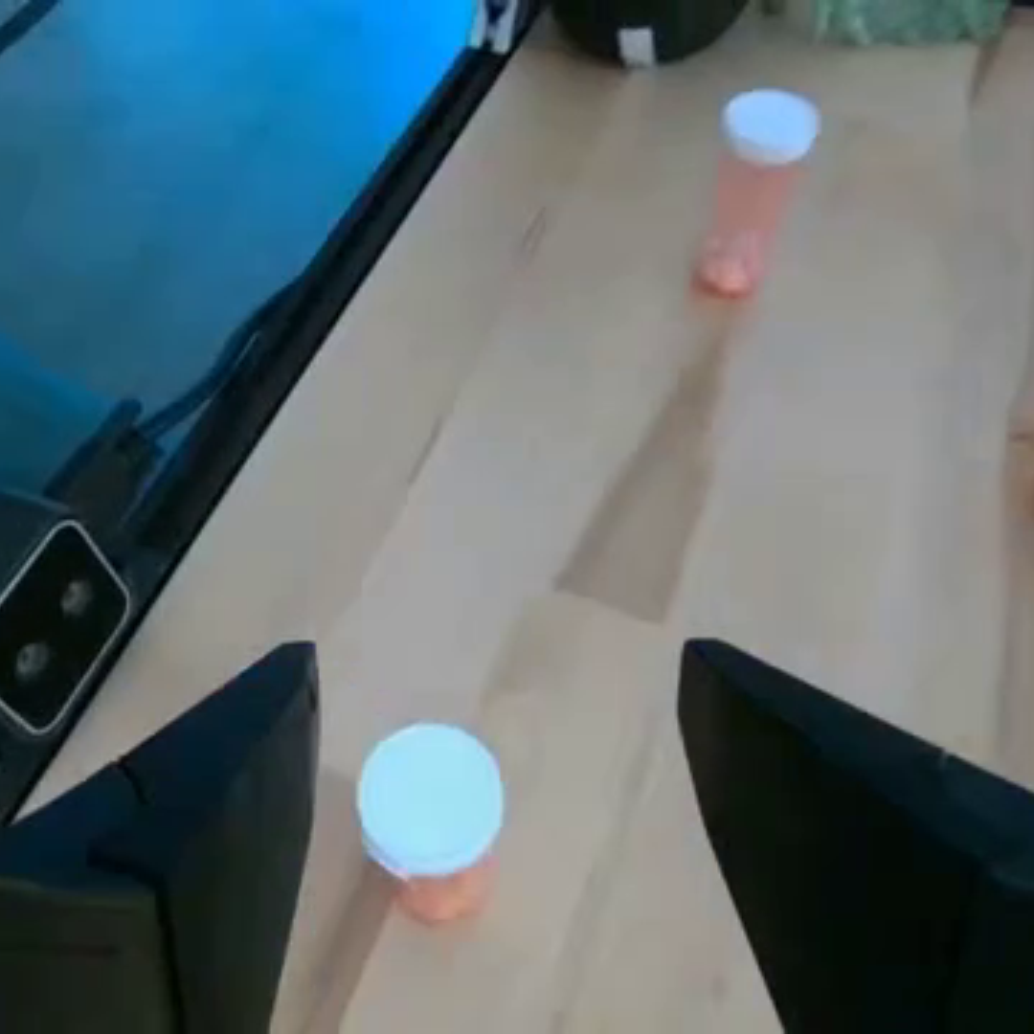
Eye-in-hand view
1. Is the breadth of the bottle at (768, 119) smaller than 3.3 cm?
yes
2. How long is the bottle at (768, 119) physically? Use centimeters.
6.4
